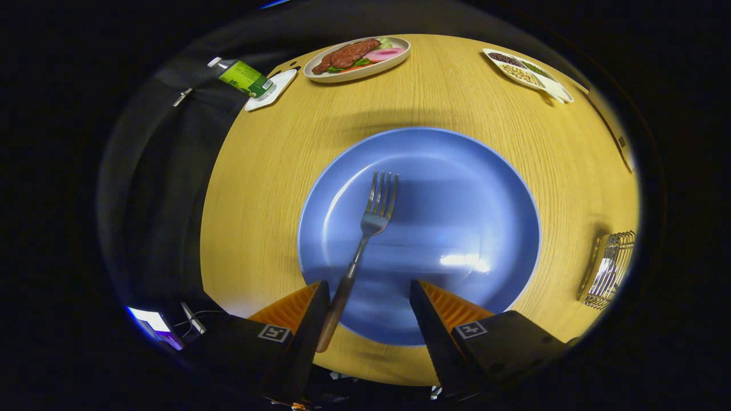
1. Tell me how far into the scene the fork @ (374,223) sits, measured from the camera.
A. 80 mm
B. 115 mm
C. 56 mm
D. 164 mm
D
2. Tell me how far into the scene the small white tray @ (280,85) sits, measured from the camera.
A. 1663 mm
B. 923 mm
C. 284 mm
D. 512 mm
C
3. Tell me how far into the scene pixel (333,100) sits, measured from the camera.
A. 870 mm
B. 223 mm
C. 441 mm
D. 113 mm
B
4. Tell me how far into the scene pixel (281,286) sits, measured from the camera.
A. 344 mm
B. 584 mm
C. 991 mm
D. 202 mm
D
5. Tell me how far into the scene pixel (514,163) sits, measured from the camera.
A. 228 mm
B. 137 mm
B
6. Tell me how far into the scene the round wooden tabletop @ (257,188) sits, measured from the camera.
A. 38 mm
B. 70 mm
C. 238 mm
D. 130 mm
C
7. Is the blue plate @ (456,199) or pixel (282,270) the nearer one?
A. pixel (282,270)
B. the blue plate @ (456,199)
B
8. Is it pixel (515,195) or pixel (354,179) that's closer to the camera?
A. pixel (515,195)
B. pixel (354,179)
A
